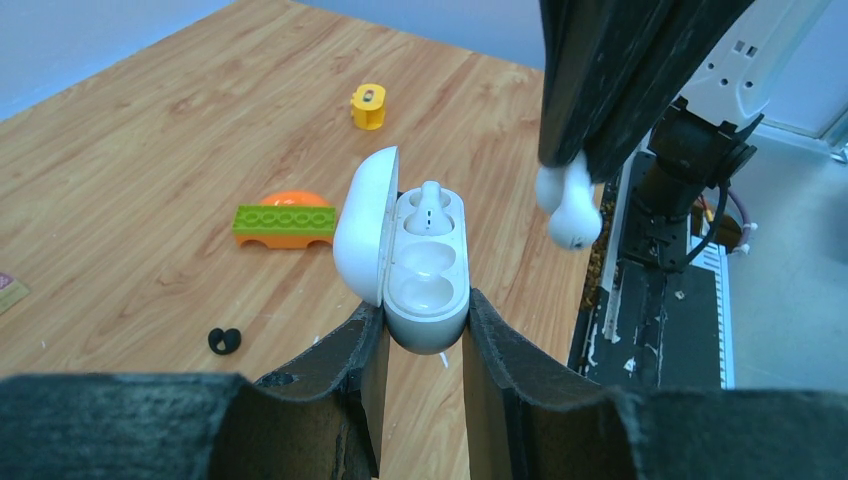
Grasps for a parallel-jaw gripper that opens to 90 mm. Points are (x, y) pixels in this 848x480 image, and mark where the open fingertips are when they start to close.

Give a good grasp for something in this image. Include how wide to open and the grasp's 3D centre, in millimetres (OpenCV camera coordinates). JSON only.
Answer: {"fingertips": [[345, 111], [391, 113]], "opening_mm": 62, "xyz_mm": [-86, -179, 587]}

